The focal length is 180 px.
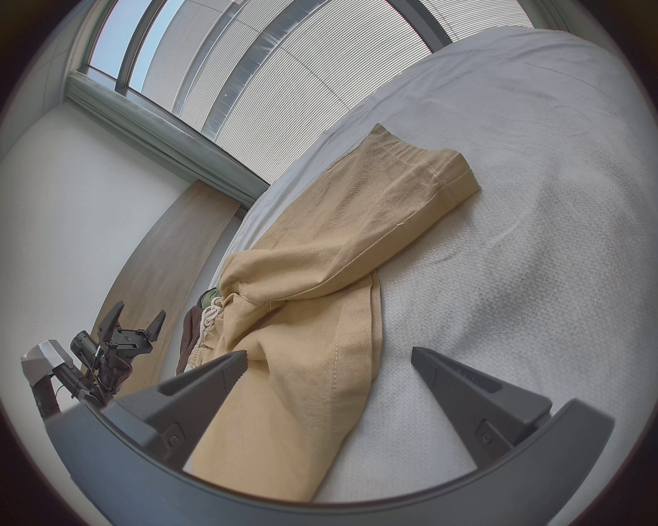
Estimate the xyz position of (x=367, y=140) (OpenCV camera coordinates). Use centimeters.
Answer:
(5.8, -18.4, 23.1)

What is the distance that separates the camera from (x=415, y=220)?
0.093 metres

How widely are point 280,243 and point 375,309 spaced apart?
195 mm

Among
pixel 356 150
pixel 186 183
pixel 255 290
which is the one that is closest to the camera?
pixel 255 290

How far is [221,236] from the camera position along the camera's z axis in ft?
3.483

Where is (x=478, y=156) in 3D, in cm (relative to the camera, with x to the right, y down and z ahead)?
(11.3, -8.0, 9.6)

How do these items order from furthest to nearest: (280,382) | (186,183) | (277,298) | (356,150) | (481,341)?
1. (186,183)
2. (356,150)
3. (277,298)
4. (280,382)
5. (481,341)

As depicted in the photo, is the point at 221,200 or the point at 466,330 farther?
the point at 221,200

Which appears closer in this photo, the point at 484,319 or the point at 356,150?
the point at 484,319

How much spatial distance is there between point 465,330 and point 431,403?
0.036m

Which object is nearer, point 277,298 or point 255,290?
point 277,298

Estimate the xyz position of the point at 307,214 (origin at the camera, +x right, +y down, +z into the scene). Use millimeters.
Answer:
(-31, -71, 252)

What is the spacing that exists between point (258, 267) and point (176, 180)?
1.475 m

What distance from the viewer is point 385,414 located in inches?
2.79

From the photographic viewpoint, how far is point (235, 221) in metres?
1.180

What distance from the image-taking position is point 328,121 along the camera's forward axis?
2.843 feet

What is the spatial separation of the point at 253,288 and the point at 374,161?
20.9 cm

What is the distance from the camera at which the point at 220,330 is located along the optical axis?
0.289 m

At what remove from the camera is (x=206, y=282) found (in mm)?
889

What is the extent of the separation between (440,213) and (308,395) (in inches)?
4.99

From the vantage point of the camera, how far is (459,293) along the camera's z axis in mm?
75

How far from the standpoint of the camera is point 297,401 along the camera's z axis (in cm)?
8.6

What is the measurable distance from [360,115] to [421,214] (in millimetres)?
540
